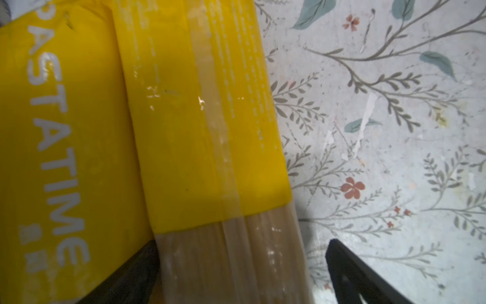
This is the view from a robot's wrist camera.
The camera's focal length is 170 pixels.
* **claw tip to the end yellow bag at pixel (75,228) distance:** 3.3 in
